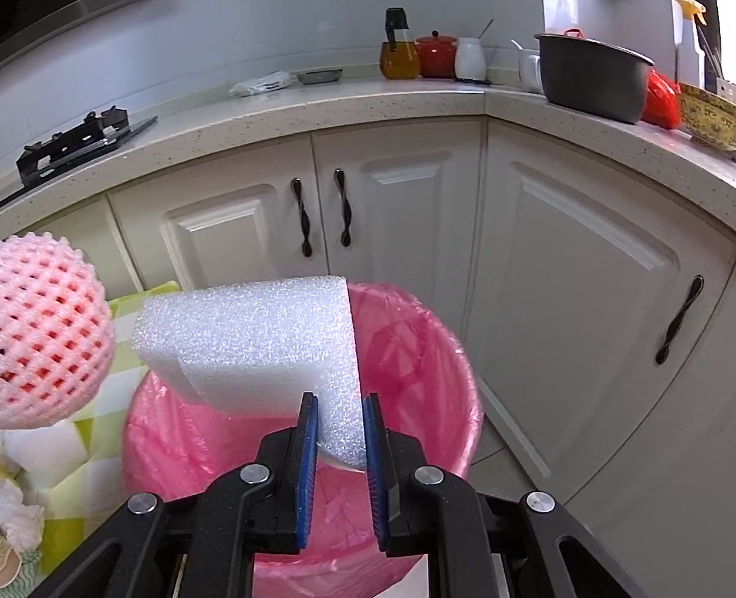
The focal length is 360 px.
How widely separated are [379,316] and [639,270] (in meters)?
0.34

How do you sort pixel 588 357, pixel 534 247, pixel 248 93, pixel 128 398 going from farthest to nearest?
1. pixel 248 93
2. pixel 534 247
3. pixel 588 357
4. pixel 128 398

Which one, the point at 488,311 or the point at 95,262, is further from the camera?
the point at 488,311

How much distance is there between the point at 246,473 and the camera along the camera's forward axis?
7.3 centimetres

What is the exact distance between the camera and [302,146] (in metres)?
0.47

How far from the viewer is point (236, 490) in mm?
68

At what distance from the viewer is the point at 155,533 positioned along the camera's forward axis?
0.05 meters

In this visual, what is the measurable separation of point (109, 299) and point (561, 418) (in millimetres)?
793

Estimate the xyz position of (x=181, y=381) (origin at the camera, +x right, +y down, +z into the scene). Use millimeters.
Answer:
(-68, 30, 117)

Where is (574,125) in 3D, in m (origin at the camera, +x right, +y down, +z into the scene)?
(0.259, -0.214, 0.356)

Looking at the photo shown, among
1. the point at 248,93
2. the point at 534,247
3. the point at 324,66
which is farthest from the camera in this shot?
the point at 324,66

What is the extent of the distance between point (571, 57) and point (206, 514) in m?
0.55

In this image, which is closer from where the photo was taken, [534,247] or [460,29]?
[534,247]

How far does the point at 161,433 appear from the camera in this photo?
211mm

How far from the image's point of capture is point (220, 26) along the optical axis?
0.70 m

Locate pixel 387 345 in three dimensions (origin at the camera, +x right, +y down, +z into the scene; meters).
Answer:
(0.017, 0.040, 0.310)

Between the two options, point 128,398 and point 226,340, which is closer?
point 226,340

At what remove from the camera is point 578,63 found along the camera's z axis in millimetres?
335

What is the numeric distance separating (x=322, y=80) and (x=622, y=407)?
948mm

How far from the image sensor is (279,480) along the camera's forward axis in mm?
76

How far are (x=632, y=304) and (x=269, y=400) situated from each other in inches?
17.99

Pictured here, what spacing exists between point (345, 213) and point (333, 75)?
528 mm

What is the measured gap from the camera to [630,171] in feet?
1.06
